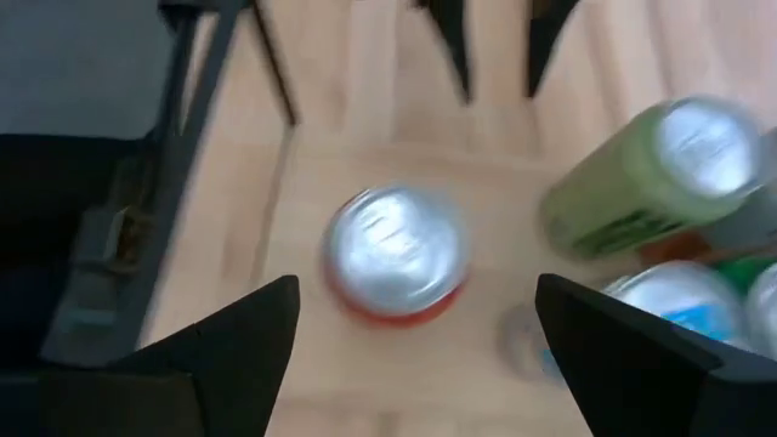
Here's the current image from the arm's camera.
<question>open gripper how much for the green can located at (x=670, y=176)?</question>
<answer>2.6 inches</answer>
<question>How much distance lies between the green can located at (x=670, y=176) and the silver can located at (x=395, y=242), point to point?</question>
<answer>5.5 inches</answer>
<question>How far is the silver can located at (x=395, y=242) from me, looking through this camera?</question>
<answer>6.6 inches</answer>
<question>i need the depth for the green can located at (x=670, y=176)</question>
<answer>7.4 inches</answer>
